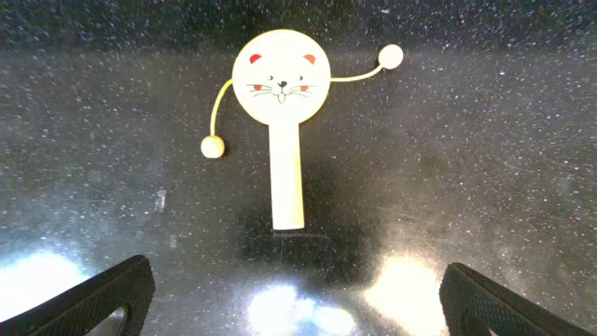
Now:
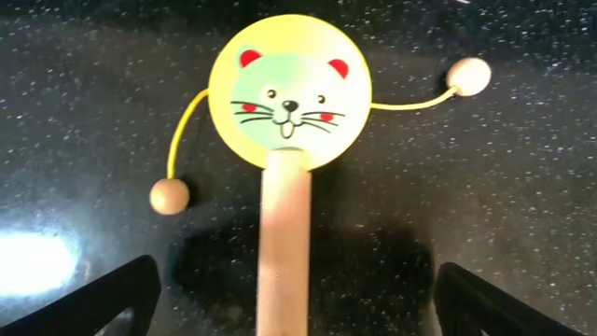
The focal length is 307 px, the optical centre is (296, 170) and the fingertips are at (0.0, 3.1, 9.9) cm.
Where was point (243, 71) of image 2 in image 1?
[252, 66]
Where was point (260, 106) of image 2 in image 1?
[264, 86]
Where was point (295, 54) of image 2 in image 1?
[282, 53]
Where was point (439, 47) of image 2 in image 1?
[373, 41]
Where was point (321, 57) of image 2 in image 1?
[298, 54]
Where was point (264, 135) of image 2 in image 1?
[267, 104]
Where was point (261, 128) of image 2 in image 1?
[266, 99]
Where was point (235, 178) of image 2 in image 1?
[252, 134]
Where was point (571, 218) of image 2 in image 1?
[468, 140]
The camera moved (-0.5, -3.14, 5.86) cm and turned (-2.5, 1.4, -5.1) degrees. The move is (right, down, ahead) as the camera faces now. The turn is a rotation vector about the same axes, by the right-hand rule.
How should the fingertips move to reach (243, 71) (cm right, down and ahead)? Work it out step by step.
In image 1: (252, 66)
Lens distortion: small, but the point shifts too little to triangulate reliably
Estimated depth ~ 9.2 cm
Right of the camera = (x - centre x) * depth / focal length = (243 - 296) * 9.2 / 307 = -1.6 cm
Down from the camera = (y - centre y) * depth / focal length = (71 - 170) * 9.2 / 307 = -3.0 cm
From the fingertips = (right, down, depth) - fingertips = (-1.6, -3.0, 9.2) - (0.0, 3.1, 9.9) = (-1.6, -6.1, -0.7) cm
Between the fingers? no
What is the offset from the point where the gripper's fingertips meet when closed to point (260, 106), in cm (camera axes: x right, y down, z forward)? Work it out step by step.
In image 1: (264, 86)
Lens distortion: small
Corrected for the turn = (264, 86) rotated by (2.5, -1.4, 5.1) degrees = (264, 68)
Shift in y = 68 - 106 = -38 px
Pixels from centre = 68 - 170 = -102 px
Depth = (focal length * move down - pixels from centre * move ahead) / shift = (307 * (-3.14) - (-102) * 5.86) / (-38) = (-963.98 - (-597.72)) / (-38) = -366.26 / (-38) = 9.6 cm
Right of the camera = (x - centre x) * depth / focal length = (260 - 296) * 9.6 / 307 = -1.1 cm
Down from the camera = (y - centre y) * depth / focal length = (106 - 170) * 9.6 / 307 = -2.0 cm
From the fingertips = (right, down, depth) - fingertips = (-1.1, -2.0, 9.6) - (0.0, 3.1, 9.9) = (-1.1, -5.1, -0.3) cm
Between the fingers? no
